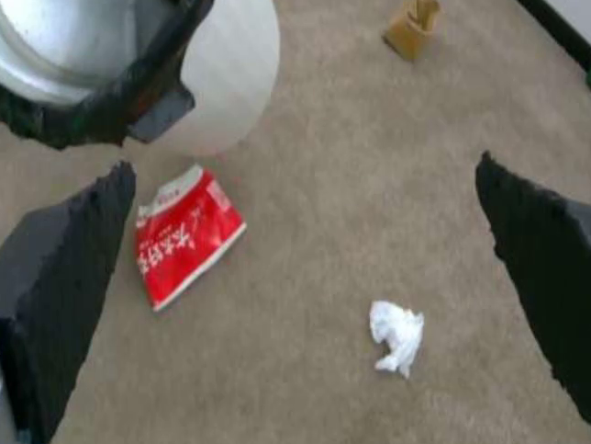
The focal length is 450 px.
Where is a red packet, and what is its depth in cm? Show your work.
Pixel: (186, 235)
Opposite edges: (139, 268), (225, 193)
Size in the image = √((225 − 139)² + (268 − 193)²) = 114 px
Physical size ≈ 15.0 cm
Depth = focal length × physical size / size in the image = 450 × 15.0 / 114 = 59.2 cm
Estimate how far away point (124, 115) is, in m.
0.367
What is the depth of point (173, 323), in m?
0.571
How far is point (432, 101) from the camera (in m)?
1.012
